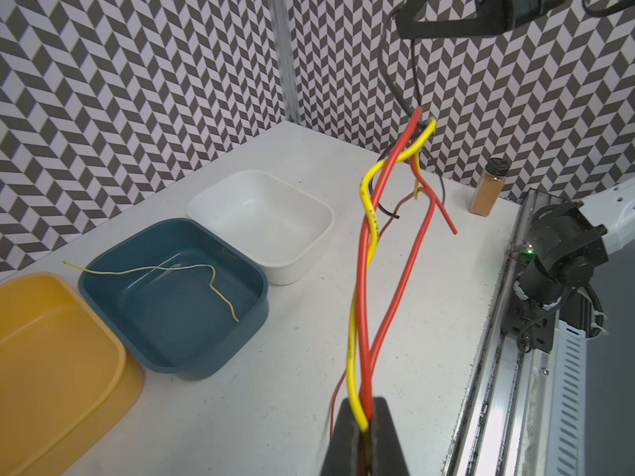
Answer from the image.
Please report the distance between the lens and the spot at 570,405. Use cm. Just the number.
29.5
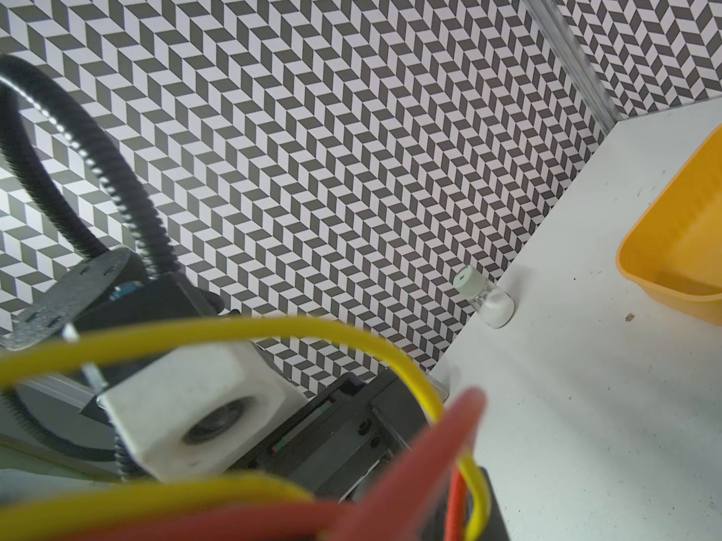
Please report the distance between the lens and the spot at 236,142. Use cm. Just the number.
65.0
